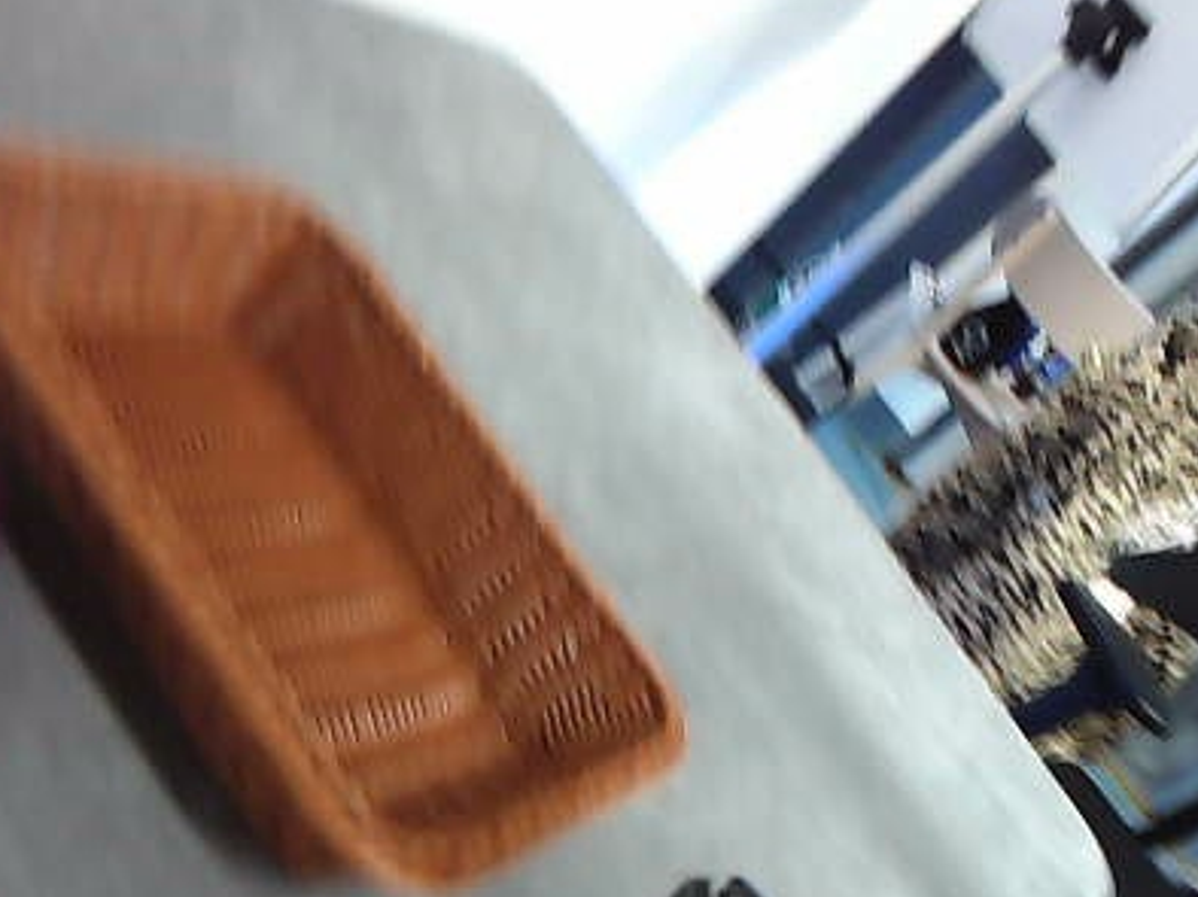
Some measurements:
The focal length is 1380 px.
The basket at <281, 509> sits 0.531 metres from the camera.
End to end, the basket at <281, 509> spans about 0.279 metres.
